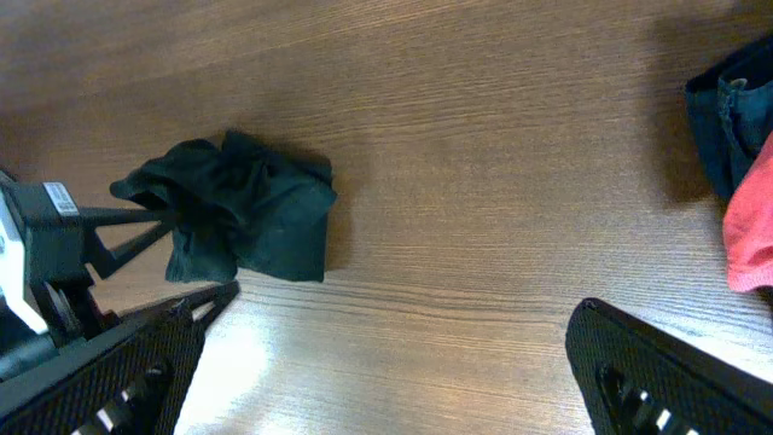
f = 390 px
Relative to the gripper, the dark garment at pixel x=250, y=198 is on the left.
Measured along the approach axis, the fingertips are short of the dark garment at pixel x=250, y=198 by 0.268 metres.
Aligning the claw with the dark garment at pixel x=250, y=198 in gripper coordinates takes 0.126 metres to the left and 0.067 metres down.
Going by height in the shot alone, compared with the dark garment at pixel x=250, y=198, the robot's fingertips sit lower.
